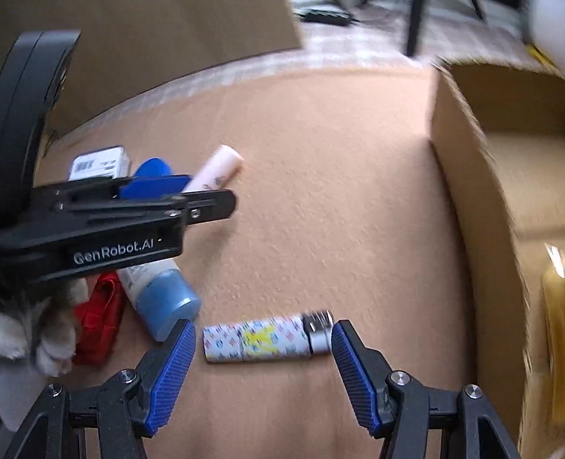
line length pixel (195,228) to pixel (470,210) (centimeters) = 18.3
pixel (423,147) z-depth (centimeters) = 16.2
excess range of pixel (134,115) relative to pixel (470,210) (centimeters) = 20.2
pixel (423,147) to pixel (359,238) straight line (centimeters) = 8.2
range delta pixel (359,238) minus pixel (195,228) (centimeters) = -4.2
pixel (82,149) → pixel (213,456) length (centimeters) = 47.2
